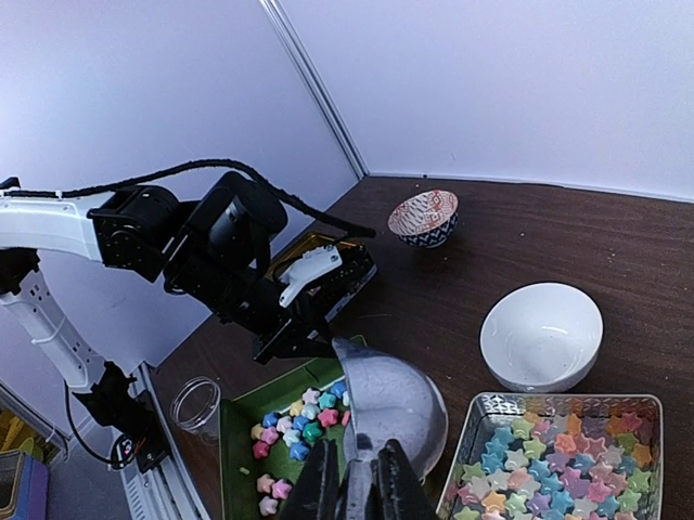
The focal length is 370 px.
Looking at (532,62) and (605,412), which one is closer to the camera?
(605,412)

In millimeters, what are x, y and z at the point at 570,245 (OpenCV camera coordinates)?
(298, -17, 441)

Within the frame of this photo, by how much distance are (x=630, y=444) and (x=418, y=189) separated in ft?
2.04

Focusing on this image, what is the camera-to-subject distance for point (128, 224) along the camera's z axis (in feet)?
0.90

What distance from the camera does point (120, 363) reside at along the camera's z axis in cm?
67.6

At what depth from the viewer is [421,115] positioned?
0.70 meters

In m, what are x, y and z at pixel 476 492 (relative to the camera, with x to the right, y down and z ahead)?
(0.109, 0.205, 0.264)

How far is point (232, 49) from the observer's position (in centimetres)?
70.5

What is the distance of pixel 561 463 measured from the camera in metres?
0.25

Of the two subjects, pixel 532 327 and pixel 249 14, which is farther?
pixel 249 14

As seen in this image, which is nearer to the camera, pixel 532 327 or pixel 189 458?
pixel 532 327

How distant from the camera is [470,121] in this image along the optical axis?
62.8 centimetres

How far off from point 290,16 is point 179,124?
1.209 ft

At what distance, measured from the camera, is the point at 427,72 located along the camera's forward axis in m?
0.61

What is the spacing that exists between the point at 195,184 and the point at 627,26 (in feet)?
2.68

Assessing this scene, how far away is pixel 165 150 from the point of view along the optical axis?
67.0 cm

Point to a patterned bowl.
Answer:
(425, 218)

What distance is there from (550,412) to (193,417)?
447 millimetres
